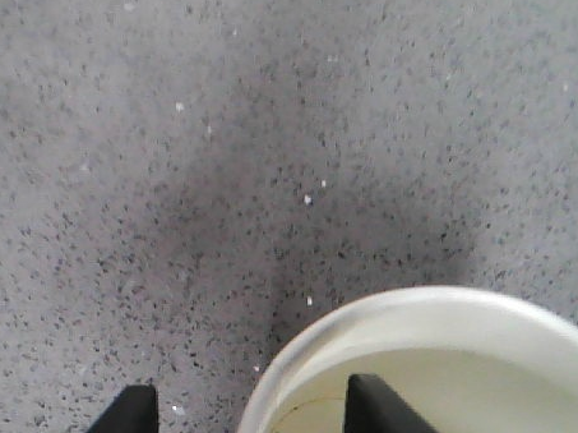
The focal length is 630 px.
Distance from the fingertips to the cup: 6.9 cm.
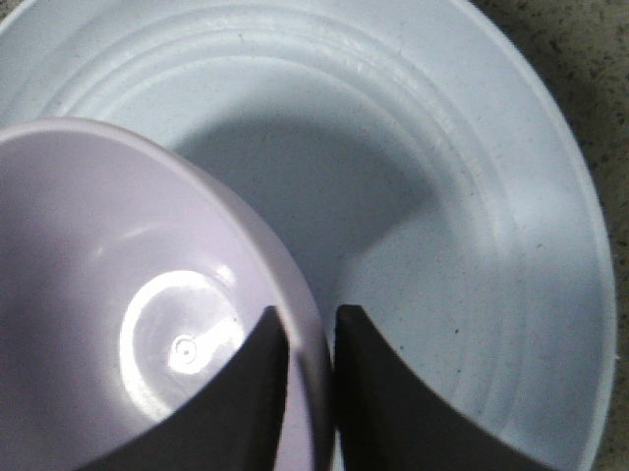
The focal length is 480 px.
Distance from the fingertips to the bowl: 7.1 cm.
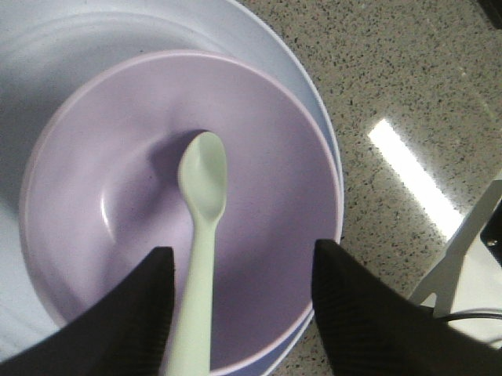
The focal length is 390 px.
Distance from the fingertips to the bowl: 10.3 cm.
